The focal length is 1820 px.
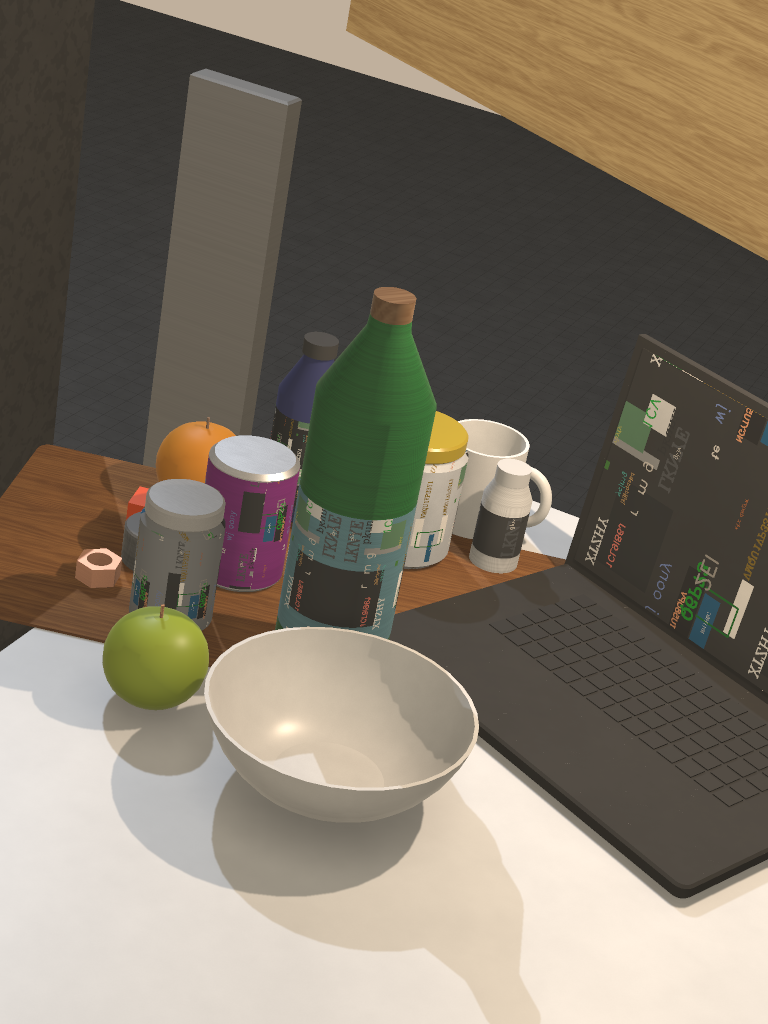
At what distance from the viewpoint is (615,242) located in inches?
203.31

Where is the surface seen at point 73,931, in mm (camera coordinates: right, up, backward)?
(-190, -257, -1116)

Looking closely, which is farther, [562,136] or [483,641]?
[562,136]

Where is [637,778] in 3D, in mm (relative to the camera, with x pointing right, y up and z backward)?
(185, -195, -1333)

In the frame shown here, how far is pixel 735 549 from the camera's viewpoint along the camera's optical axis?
145.9cm

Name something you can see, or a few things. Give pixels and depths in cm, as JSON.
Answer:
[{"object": "nut", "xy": [98, 568], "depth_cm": 145.0}, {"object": "bottle", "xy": [360, 478], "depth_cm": 129.0}]

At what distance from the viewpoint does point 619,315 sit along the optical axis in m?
4.668

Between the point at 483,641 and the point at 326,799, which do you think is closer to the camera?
the point at 326,799

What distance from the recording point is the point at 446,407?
3999 millimetres

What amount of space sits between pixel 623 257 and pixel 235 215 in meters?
2.301

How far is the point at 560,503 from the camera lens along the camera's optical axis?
12.103 ft

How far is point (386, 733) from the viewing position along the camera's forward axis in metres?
1.329

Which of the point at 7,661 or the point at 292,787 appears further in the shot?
the point at 7,661

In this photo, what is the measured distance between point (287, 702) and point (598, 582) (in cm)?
36.1

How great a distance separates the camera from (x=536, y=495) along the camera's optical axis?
3.702 meters

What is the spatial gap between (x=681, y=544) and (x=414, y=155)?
420.8 cm

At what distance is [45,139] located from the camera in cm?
174.8

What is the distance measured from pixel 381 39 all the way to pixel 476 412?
2980 mm
